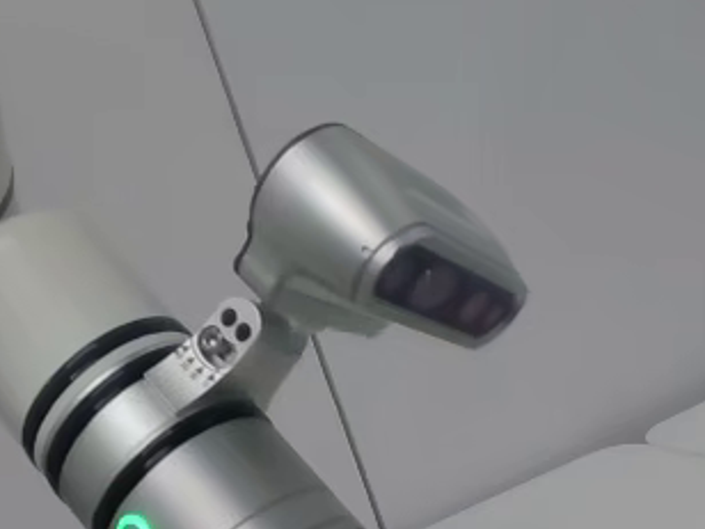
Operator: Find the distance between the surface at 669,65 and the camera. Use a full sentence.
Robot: The picture puts the surface at 669,65 at a depth of 95.2cm.
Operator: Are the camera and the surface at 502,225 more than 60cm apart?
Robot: Yes.
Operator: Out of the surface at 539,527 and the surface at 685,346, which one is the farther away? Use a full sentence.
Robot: Comparing the surface at 685,346 and the surface at 539,527, the more distant object is the surface at 685,346.
